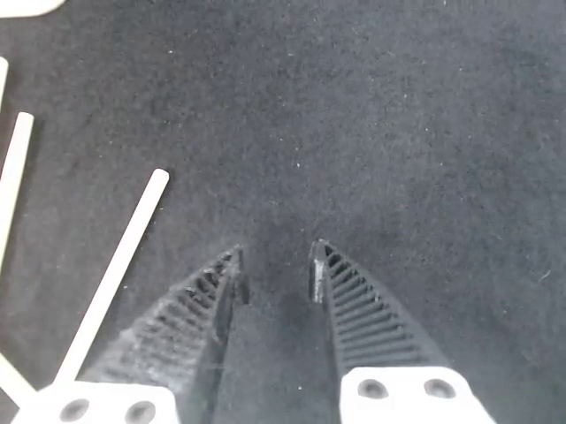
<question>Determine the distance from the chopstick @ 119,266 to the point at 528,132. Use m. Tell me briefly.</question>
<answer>Going straight from the chopstick @ 119,266 to the point at 528,132 covers 0.166 m.</answer>
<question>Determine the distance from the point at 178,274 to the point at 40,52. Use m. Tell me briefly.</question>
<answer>Going straight from the point at 178,274 to the point at 40,52 covers 0.105 m.</answer>
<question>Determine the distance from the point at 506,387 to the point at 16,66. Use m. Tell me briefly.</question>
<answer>Going straight from the point at 506,387 to the point at 16,66 covers 0.225 m.</answer>
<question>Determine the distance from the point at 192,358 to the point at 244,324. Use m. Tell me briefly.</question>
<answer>Going straight from the point at 192,358 to the point at 244,324 covers 0.062 m.</answer>
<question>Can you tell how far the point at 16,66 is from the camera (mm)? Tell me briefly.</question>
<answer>Measured from the camera, the point at 16,66 is 160 mm away.</answer>
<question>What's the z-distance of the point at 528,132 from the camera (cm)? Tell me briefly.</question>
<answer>The point at 528,132 sits 16.0 cm from the camera.</answer>
